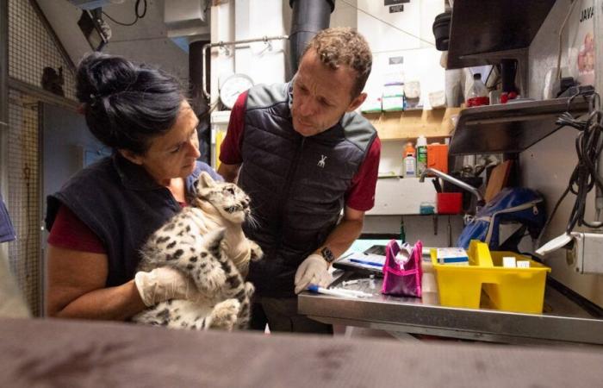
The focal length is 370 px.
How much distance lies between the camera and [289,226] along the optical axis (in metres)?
1.36

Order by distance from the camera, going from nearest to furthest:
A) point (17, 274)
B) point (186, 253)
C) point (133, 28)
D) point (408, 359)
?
1. point (408, 359)
2. point (186, 253)
3. point (17, 274)
4. point (133, 28)

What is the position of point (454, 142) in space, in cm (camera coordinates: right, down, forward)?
(66, -22, 160)

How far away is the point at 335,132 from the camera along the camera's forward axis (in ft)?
4.24

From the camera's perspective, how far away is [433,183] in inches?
98.5

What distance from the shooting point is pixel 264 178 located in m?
1.33

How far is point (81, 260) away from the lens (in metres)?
0.82

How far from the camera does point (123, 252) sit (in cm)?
89

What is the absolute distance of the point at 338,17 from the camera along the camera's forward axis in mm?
2986

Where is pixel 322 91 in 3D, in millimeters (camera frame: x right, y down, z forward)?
(65, -314, 1137)

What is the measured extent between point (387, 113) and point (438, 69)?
0.48 metres

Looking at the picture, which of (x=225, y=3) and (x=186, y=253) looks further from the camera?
(x=225, y=3)

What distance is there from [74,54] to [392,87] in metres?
2.65

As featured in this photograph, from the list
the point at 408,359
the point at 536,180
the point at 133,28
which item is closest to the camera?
the point at 408,359

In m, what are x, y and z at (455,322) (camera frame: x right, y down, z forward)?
(0.37, 0.31, 0.90)

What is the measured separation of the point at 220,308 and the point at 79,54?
318 cm

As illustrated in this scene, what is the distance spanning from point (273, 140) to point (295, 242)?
1.29 feet

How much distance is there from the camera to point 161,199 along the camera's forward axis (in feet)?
3.18

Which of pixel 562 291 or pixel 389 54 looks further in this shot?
pixel 389 54

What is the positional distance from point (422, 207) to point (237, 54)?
5.99 ft

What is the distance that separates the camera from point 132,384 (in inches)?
8.2

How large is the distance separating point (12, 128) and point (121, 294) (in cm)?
250

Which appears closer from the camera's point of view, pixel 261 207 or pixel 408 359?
pixel 408 359
